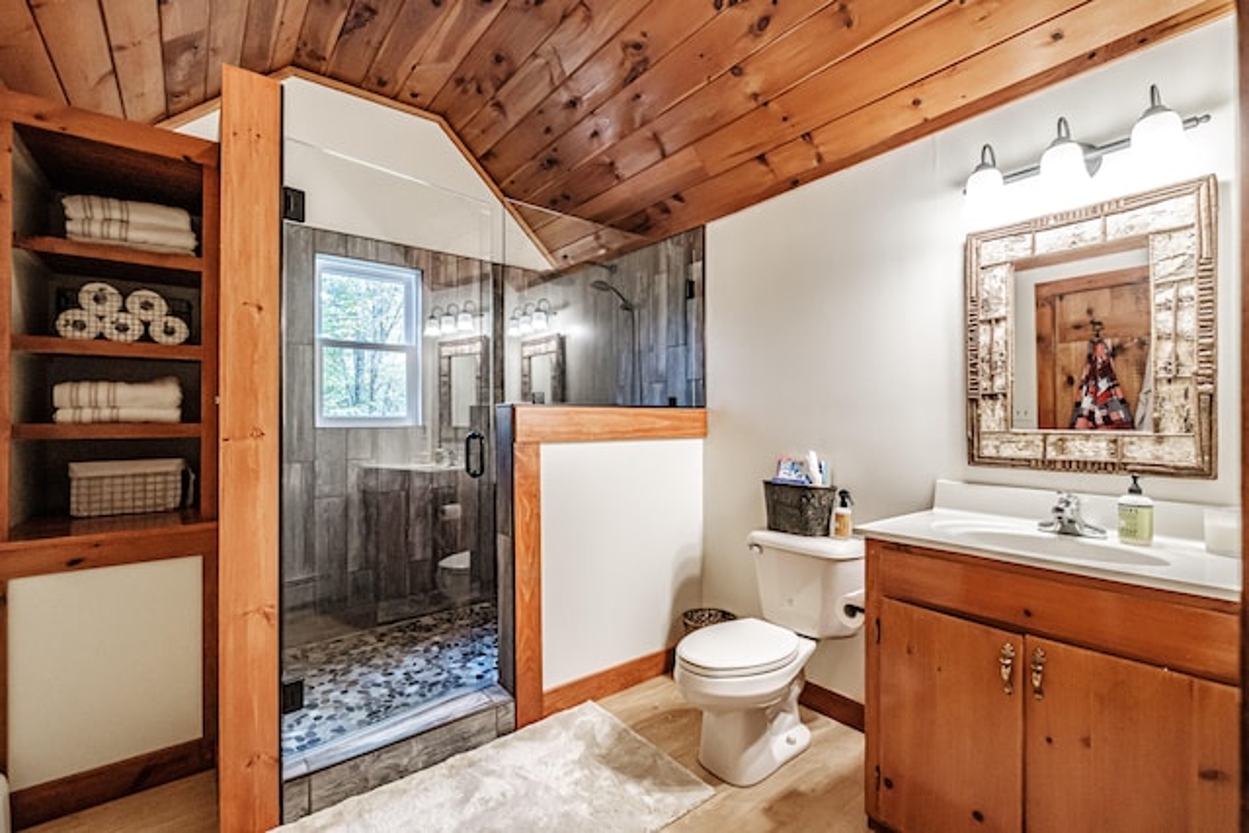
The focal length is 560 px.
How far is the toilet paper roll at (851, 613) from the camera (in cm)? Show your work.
Opposite edges: (854, 590), (853, 632)
Real span ~ 14.8 cm
Span in pixels = sqrt((854 - 853)**2 + (632 - 590)**2) = 42 px
Distance = focal length * real span / span in pixels = 560 * 14.8 / 42 = 197.3 cm
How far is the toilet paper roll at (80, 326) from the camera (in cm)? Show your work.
Opposite edges: (54, 324), (101, 324)
Real span ~ 15.7 cm
Span in pixels = 101 - 54 = 47 px
Distance = focal length * real span / span in pixels = 560 * 15.7 / 47 = 187.1 cm
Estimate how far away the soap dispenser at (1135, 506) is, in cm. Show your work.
Opposite edges: (1134, 474), (1134, 545)
Real span ~ 18.3 cm
Span in pixels = 545 - 474 = 71 px
Distance = focal length * real span / span in pixels = 560 * 18.3 / 71 = 144.3 cm
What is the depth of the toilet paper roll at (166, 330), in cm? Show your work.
Opposite edges: (147, 330), (189, 330)
Real span ~ 15.5 cm
Span in pixels = 189 - 147 = 42 px
Distance = focal length * real span / span in pixels = 560 * 15.5 / 42 = 206.7 cm
